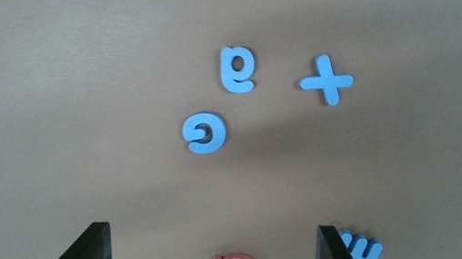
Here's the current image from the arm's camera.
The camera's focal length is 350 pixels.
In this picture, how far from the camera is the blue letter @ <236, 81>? 10 inches
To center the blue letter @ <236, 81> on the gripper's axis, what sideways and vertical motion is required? 0 inches to the right and 3 inches up
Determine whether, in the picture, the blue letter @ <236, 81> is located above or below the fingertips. above
